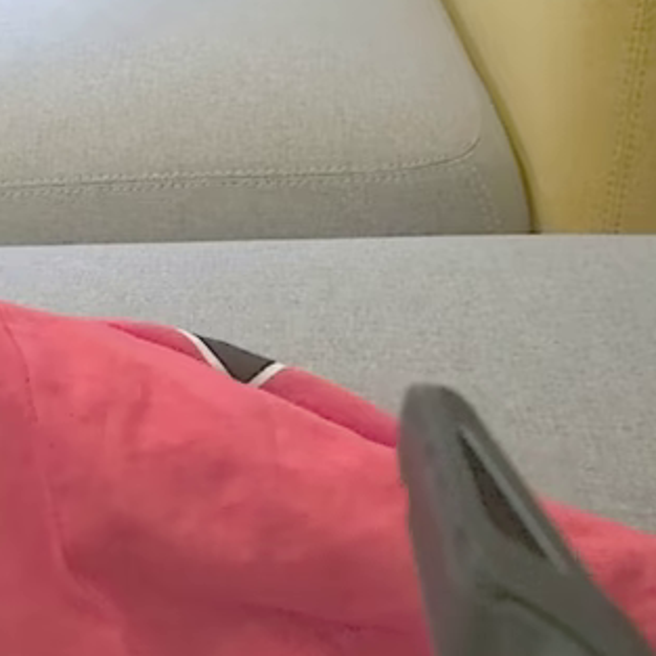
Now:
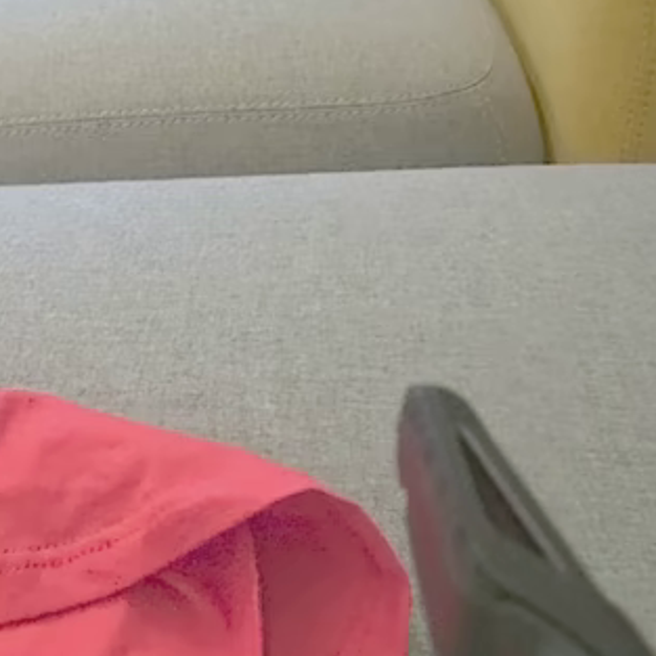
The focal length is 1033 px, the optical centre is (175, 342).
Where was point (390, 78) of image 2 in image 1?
[381, 148]
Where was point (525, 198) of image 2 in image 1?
[507, 266]
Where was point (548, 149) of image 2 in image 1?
[532, 218]
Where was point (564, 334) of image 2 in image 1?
[543, 398]
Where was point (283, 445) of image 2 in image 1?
hidden
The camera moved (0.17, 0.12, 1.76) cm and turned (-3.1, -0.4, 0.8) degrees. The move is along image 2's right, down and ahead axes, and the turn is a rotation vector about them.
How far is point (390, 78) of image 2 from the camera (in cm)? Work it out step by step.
Match in image 1: (381, 148)
Lens distortion: small
Corrected for the turn = (381, 148) rotated by (3.1, 0.4, -0.8) degrees = (388, 86)
Parallax in y = 86 - 78 = 8 px, too small to triangulate
Depth by eye ≈ 64.5 cm
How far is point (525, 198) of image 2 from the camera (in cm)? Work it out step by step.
Match in image 1: (507, 266)
Lens distortion: small
Corrected for the turn = (507, 266) rotated by (3.1, 0.4, -0.8) degrees = (515, 205)
Parallax in x = 515 - 525 = -10 px
Pixels from centre = 515 - 175 = 340 px
Depth = (focal length * move right - pixels from centre * move ahead) / parallax = (1033 * 0.17 - 340 * 1.76) / (-10) = (175.61 - 598.4) / (-10) = -422.79 / (-10) = 42.3 cm
